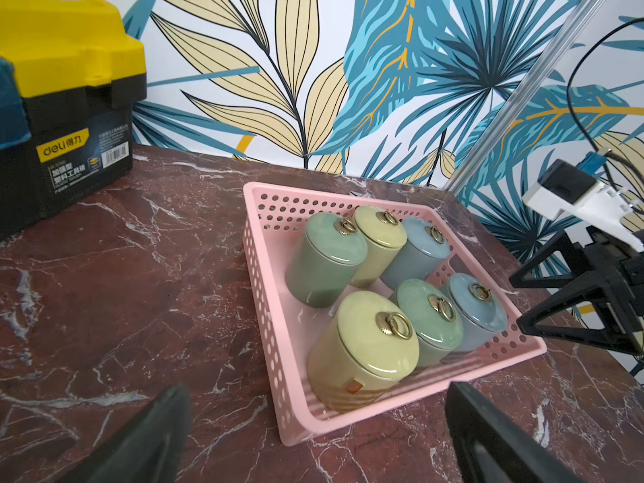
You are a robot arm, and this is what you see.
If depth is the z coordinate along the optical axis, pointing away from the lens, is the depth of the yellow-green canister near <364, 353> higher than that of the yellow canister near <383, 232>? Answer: No.
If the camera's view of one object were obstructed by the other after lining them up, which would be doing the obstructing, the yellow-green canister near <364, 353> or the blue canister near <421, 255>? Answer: The yellow-green canister.
